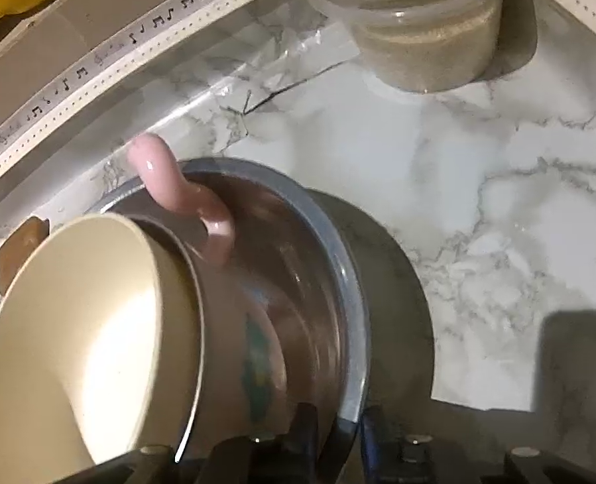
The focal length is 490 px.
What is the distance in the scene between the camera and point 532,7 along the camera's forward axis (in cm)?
22.3

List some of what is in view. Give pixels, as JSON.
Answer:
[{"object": "clear plastic tub", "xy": [435, 42]}]

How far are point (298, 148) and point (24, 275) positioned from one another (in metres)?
0.168

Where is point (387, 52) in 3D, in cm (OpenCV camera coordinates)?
(4.6, -10.3, 24.8)

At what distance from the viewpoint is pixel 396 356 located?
203mm

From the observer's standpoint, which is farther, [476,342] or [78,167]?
[78,167]

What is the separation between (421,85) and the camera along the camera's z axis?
0.261 m

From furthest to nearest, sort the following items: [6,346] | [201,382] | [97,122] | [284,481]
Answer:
1. [97,122]
2. [6,346]
3. [201,382]
4. [284,481]

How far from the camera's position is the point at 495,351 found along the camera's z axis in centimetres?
18.8

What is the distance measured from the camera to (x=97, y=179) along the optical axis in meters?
0.342

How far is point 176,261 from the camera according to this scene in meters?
0.133

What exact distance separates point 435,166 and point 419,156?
0.037 feet

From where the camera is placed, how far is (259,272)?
0.175 metres

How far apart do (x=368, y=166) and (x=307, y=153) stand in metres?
0.038

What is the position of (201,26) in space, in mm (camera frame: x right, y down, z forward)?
(-62, -138, 289)

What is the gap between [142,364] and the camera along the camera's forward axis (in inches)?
6.10

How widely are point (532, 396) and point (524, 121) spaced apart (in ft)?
0.462

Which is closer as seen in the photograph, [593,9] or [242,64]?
[593,9]
